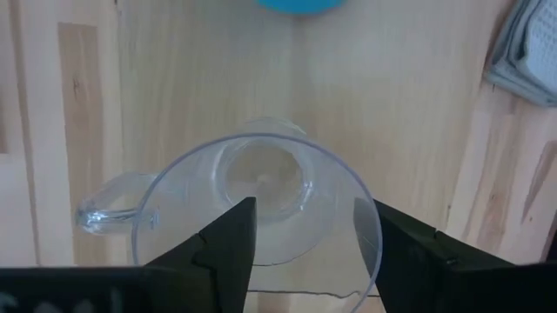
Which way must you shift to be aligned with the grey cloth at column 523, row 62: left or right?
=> right
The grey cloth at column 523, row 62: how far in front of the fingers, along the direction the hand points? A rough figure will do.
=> approx. 0.19 metres
